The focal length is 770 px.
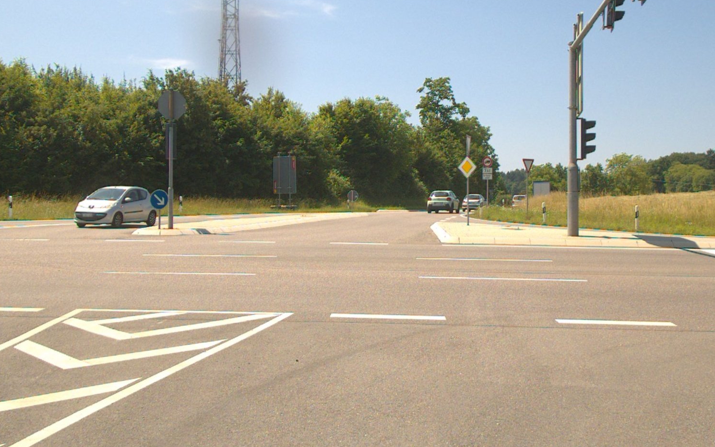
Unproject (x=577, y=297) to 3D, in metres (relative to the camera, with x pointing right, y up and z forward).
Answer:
(3.40, -1.09, 11.90)

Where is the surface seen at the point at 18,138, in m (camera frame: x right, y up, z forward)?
(-22.23, 5.35, 51.38)

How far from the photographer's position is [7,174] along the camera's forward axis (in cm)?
4998

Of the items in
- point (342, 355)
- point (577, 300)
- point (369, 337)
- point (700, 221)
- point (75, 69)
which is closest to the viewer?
point (342, 355)

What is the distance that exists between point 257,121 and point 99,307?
191 ft

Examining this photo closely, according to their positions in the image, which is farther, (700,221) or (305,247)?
(700,221)

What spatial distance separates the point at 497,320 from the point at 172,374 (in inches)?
174

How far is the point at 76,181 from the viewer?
54.7m

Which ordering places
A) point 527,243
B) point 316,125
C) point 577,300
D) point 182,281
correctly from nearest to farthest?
point 577,300
point 182,281
point 527,243
point 316,125

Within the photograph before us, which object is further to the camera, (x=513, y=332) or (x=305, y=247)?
(x=305, y=247)

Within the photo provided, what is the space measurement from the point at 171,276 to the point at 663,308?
27.2ft

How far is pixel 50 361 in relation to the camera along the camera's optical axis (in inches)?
286

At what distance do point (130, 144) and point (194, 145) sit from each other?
527 centimetres

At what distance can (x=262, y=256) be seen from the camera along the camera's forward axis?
57.8 feet

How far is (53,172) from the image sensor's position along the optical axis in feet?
171

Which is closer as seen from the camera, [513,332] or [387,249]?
[513,332]

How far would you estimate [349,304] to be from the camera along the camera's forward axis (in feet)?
36.2

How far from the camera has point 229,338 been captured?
8.37 metres

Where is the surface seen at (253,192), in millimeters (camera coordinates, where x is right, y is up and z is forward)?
(-8518, 2396, 63836)

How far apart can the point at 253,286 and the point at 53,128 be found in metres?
44.7

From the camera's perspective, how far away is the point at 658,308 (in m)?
10.9

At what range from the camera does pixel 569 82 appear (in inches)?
900

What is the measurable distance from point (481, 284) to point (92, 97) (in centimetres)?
4770
